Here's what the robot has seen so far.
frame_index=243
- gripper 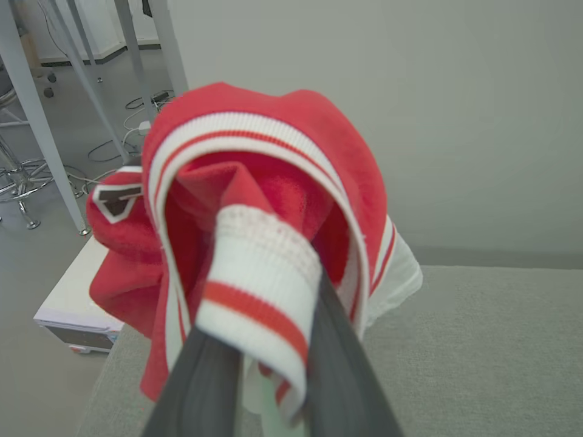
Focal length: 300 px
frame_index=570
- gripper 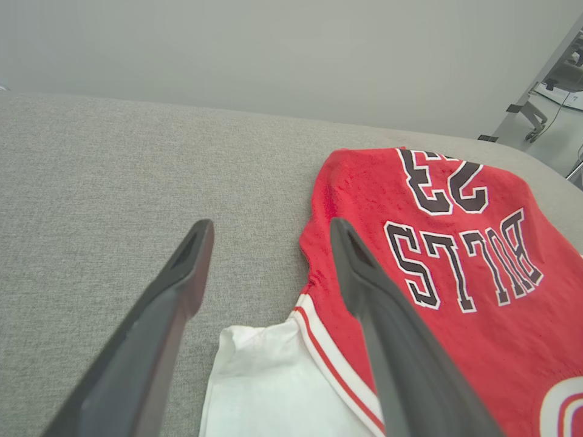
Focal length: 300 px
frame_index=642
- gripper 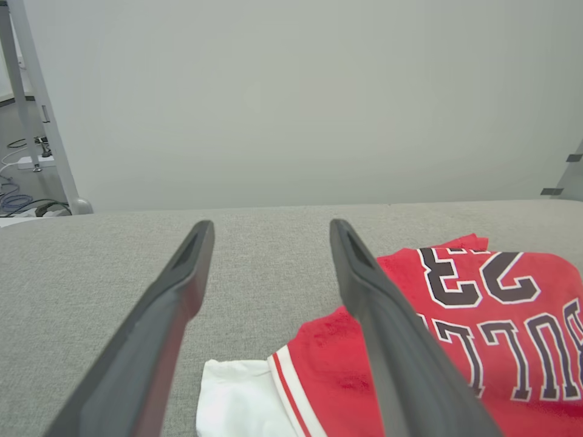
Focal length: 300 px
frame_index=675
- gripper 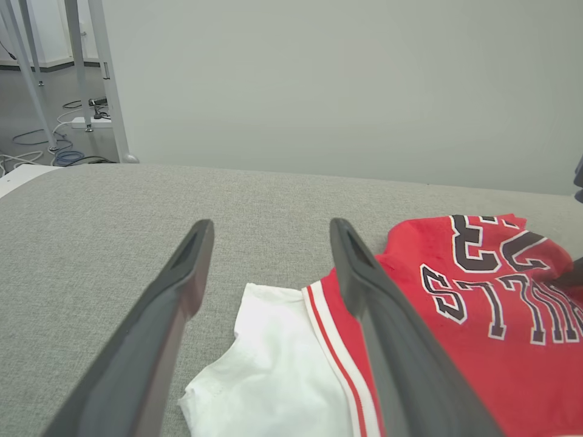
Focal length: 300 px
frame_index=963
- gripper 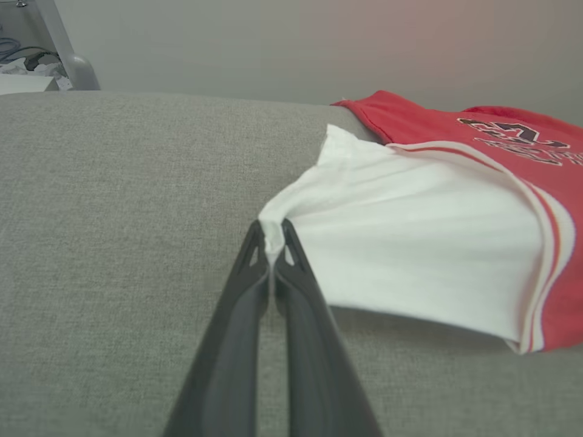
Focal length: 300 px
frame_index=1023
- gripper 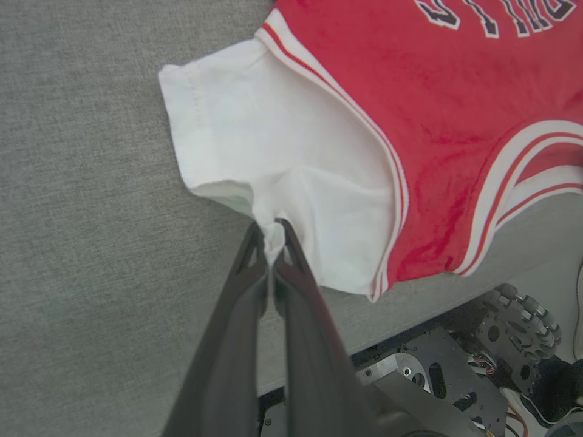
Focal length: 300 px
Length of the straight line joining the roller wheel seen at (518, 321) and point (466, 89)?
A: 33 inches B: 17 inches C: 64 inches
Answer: B: 17 inches
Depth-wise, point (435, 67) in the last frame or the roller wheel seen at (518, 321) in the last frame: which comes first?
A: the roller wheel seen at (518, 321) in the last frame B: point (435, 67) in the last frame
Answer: B: point (435, 67) in the last frame
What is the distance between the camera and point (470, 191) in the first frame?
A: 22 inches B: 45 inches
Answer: A: 22 inches
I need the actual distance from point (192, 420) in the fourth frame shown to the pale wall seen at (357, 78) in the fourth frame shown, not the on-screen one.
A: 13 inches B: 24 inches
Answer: B: 24 inches
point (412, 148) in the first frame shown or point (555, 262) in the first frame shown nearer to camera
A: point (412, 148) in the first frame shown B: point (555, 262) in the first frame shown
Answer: A: point (412, 148) in the first frame shown
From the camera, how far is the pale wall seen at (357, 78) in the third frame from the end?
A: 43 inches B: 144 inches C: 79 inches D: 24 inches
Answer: D: 24 inches
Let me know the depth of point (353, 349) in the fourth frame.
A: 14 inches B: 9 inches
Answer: B: 9 inches
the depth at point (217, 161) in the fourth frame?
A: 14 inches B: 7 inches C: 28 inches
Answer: C: 28 inches
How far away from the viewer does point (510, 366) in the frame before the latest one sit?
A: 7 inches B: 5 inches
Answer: A: 7 inches
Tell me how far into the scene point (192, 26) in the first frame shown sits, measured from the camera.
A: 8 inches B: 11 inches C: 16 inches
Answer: C: 16 inches
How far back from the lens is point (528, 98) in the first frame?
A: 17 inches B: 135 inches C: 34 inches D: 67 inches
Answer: A: 17 inches
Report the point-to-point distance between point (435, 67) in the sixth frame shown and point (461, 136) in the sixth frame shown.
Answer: 2 inches
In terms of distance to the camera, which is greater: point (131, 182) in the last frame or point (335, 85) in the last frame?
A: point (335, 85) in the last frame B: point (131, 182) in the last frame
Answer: A: point (335, 85) in the last frame
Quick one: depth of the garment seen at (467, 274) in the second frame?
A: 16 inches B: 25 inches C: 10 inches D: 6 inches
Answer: C: 10 inches
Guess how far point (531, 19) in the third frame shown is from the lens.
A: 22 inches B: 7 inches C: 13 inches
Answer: A: 22 inches
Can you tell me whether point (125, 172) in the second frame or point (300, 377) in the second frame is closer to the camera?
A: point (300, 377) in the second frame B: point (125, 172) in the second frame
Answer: A: point (300, 377) in the second frame
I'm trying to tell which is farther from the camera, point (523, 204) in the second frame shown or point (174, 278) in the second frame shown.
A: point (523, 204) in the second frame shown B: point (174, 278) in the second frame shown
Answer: A: point (523, 204) in the second frame shown
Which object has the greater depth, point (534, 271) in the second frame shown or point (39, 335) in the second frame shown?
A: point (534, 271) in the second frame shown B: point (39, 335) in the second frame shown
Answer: A: point (534, 271) in the second frame shown
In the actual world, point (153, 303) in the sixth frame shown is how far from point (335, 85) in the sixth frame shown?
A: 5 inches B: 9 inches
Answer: A: 5 inches
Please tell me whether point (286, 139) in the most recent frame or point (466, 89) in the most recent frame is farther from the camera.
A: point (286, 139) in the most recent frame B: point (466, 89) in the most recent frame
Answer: B: point (466, 89) in the most recent frame
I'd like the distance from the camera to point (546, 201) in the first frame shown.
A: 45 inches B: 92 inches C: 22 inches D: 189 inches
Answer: C: 22 inches
